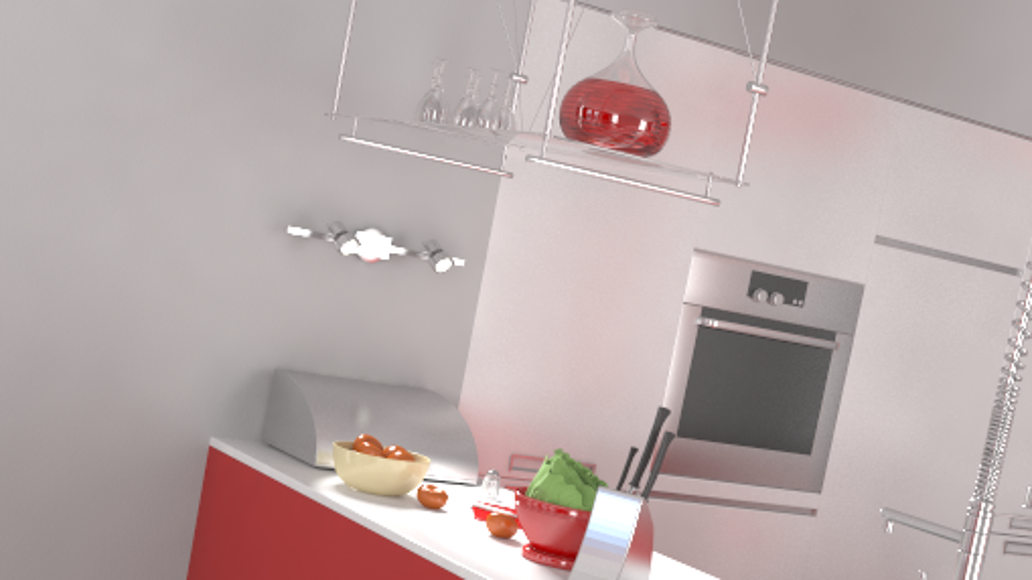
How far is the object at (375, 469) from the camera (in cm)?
371.9
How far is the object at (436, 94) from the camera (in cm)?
366.1
